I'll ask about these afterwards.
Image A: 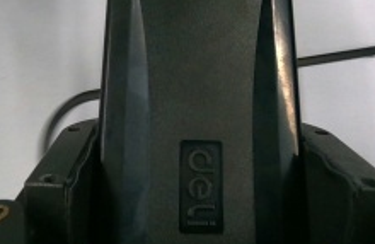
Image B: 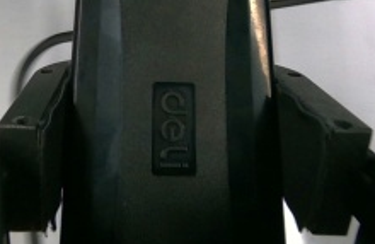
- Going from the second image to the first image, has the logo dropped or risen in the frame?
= dropped
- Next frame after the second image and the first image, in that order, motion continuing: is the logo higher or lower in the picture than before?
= lower
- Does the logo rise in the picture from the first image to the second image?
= yes
